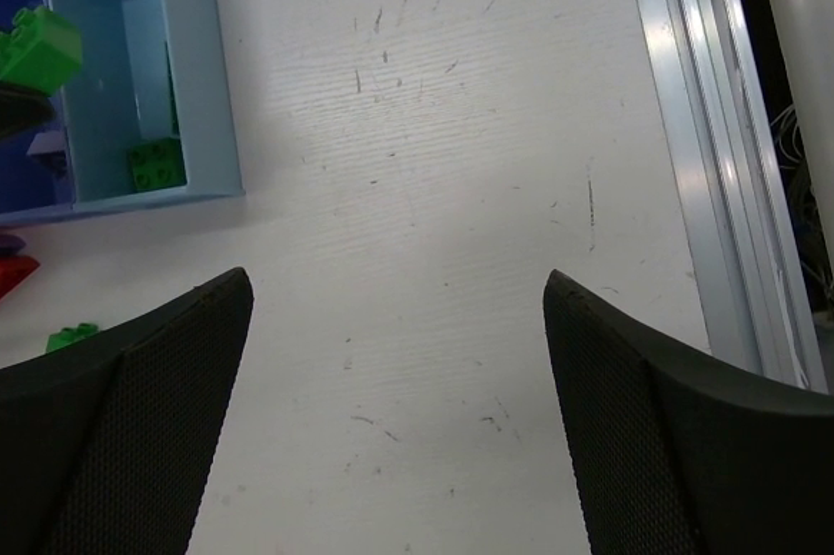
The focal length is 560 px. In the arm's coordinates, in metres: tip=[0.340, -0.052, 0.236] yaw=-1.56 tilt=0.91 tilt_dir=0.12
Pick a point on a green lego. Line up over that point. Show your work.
Green lego: pixel (39, 55)
Going straight down, the gripper lands at: (458, 251)
Gap right in the image ≈ -0.170 m
Gap up in the image ≈ 0.088 m
Image right, in the arm's axes = (cos(yaw), sin(yaw)) = (cos(-1.56), sin(-1.56)) = (0.011, -1.000)
Image up, in the arm's axes = (-sin(yaw), cos(yaw)) = (1.000, 0.011)
Move = gap right · image right + gap up · image up = -0.170 · (0.011, -1.000) + 0.088 · (1.000, 0.011) = (0.086, 0.171) m
New position = tip + move = (0.340, -0.052) + (0.086, 0.171) = (0.426, 0.119) m
Distance to move = √(0.086² + 0.171²) = 0.191 m
Lined up to begin with (within 0.02 m)? 0.191 ≥ 0.02, so no
